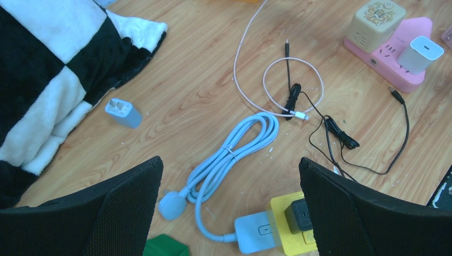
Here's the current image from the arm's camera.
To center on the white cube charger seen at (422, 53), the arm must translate right.
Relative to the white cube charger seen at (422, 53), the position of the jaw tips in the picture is lower.
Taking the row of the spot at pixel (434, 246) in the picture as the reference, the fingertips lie above it.
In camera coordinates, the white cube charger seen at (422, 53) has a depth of 33.7 cm.
